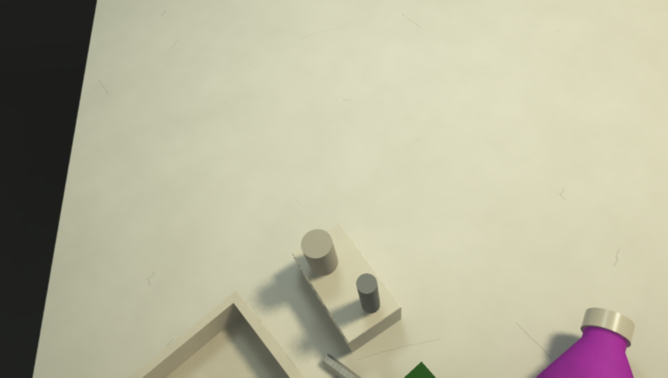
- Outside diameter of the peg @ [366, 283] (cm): 1.4
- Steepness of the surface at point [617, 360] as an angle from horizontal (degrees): 32
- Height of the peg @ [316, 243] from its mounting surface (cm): 3.5
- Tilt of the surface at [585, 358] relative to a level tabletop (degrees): 41
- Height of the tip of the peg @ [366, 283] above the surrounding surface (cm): 4.5
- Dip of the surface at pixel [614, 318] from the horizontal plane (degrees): 4
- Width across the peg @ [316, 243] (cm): 2.3
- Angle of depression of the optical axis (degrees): 58
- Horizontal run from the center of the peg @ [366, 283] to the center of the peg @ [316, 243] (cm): 5.0
